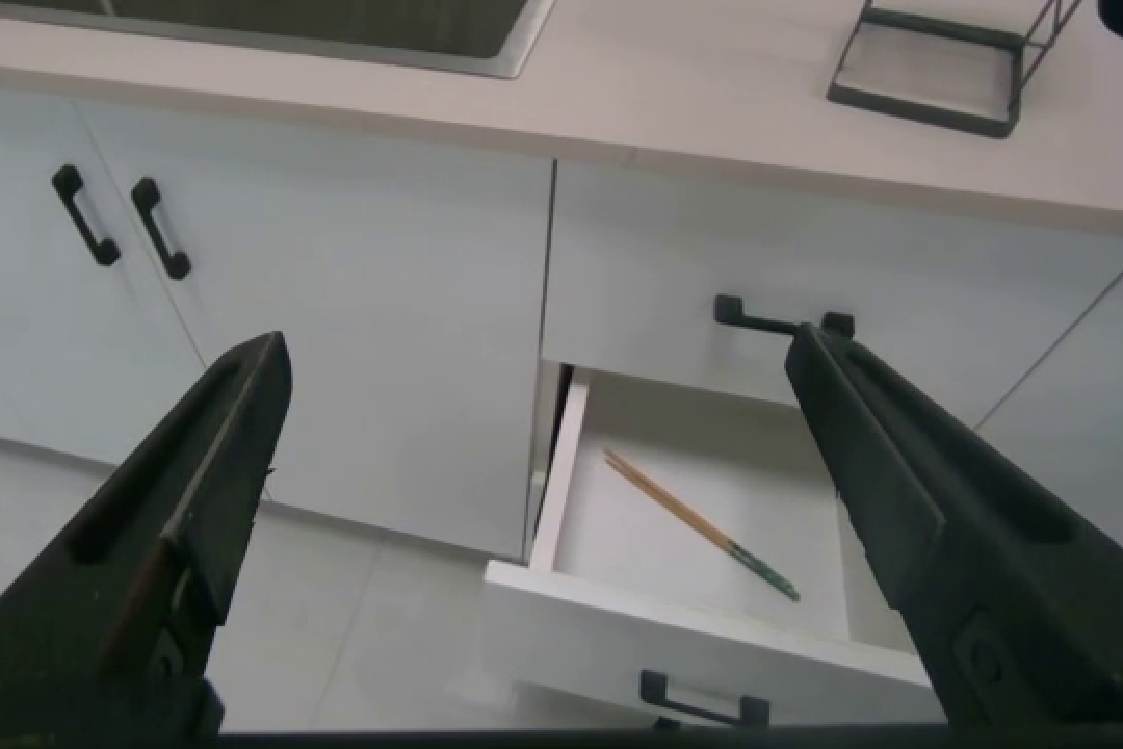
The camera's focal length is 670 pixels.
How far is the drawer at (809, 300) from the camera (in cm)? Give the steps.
Physical size ≈ 33.5 cm
Edges: (549, 264), (1056, 335)
Size in pixels = sqrt((1056 - 549)^2 + (335 - 264)^2) = 512 px
Depth = focal length * physical size / size in pixels = 670 * 33.5 / 512 = 43.8 cm
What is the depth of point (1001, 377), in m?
0.462
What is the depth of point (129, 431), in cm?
86.9
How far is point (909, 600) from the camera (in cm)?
9.3
